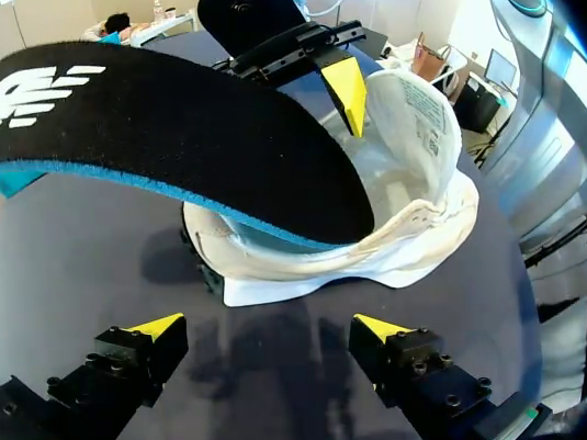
1. Does the point at (297,82) or the point at (404,117) sit farther from the camera?
The more distant is the point at (297,82).
2. Hey, which is nearer the camera, the point at (226,417) or the point at (106,283)?
The point at (226,417), by the look of it.
3. From where this photo was taken, how far away is the point at (206,361)?
Its depth is about 15.3 cm.
4. distance from camera to the point at (383,280)?
The camera is 19.0 cm from the point at (383,280).
5. At what distance from the camera does the point at (210,313) appear?
Depth: 17.4 cm.
